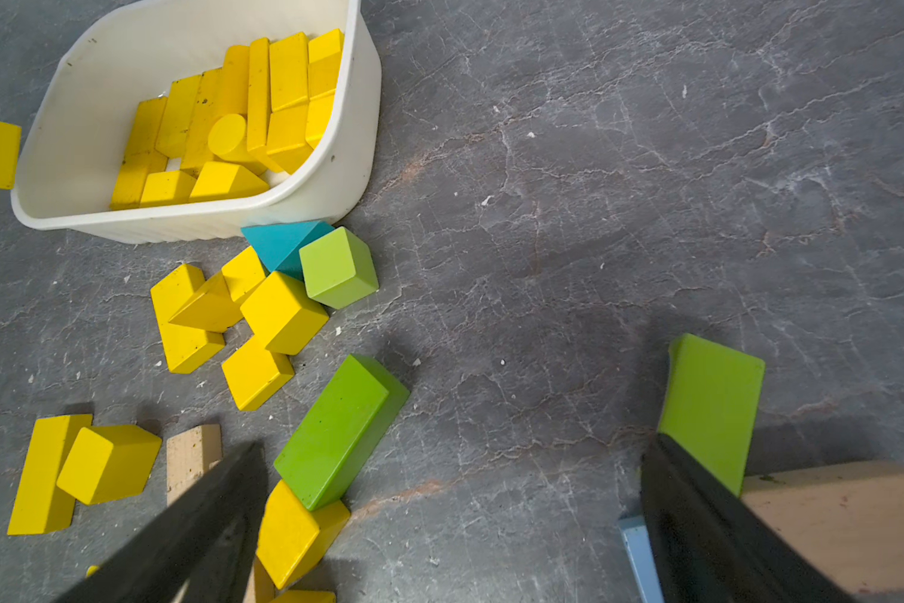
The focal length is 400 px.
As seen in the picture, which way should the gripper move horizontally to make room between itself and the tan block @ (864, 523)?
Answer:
left
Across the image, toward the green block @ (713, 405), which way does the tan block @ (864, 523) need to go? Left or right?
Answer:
left
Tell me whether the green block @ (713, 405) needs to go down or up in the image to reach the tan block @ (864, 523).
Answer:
down
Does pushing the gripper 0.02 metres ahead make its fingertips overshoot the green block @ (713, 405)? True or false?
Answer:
false
